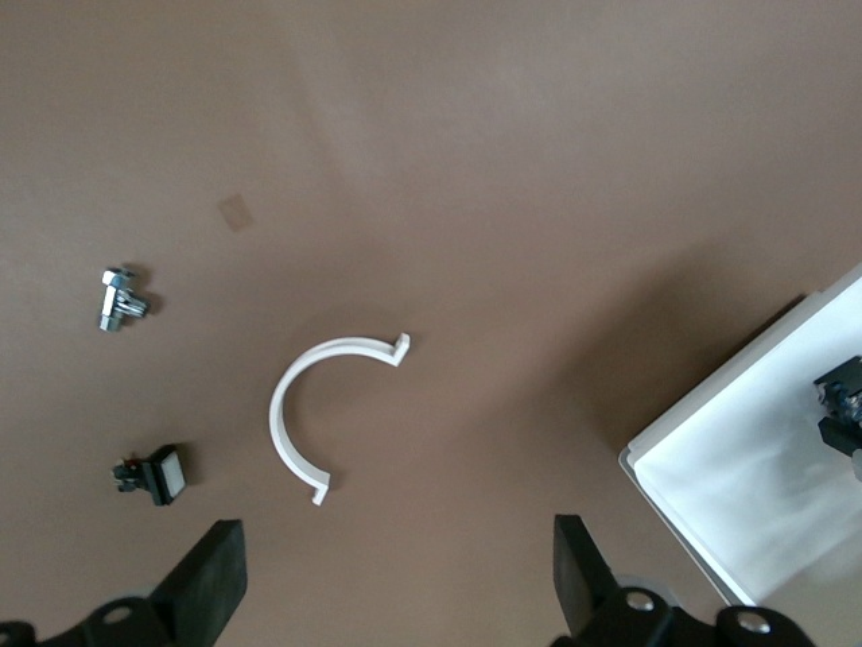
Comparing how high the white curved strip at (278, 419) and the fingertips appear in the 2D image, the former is higher.
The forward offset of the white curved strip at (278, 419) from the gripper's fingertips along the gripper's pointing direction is 33.8 centimetres.
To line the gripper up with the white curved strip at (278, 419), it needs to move 14.3 centimetres to the left.
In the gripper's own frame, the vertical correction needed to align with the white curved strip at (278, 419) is 5.5 centimetres down.
